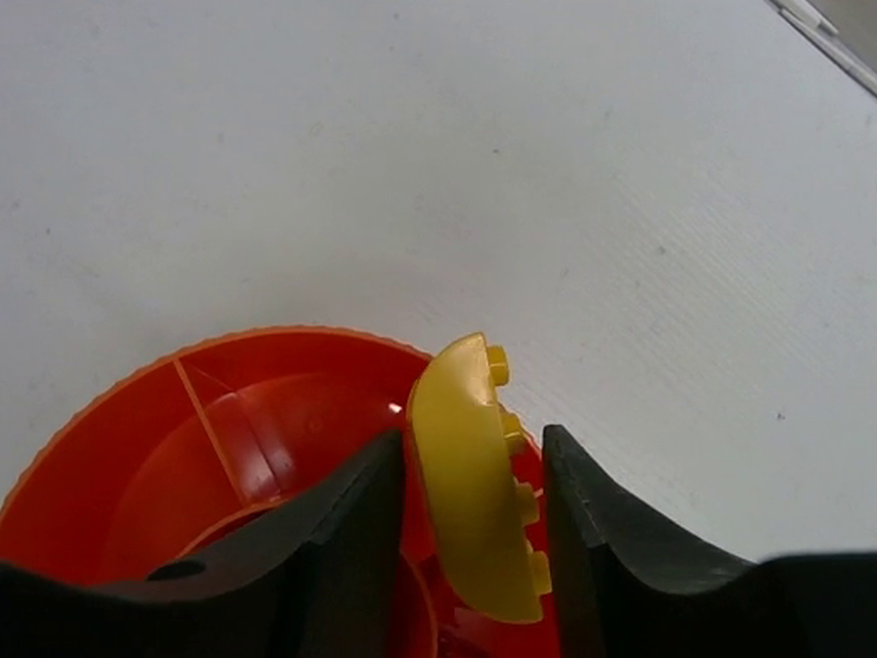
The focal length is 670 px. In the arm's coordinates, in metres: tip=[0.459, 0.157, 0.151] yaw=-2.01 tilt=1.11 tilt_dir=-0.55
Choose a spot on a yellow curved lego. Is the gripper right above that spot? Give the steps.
Yellow curved lego: at (463, 494)
Where the gripper would land: (473, 443)
Offset right in the picture ≈ -0.003 m
Offset up in the picture ≈ -0.012 m
Picture right, in the arm's axes = (cos(yaw), sin(yaw)) = (cos(-2.01), sin(-2.01)) = (-0.425, -0.905)
Picture up, in the arm's axes = (-sin(yaw), cos(yaw)) = (0.905, -0.425)
Move = offset right * picture right + offset up * picture up = -0.003 * (-0.425, -0.905) + (-0.012) * (0.905, -0.425) = (-0.010, 0.008) m
Goal = tip + move = (0.459, 0.157) + (-0.010, 0.008) = (0.449, 0.165) m
Length of the move = sqrt((-0.010)^2 + 0.008^2) = 0.013 m
Lined up (within 0.02 m)? 0.013 < 0.02, so yes
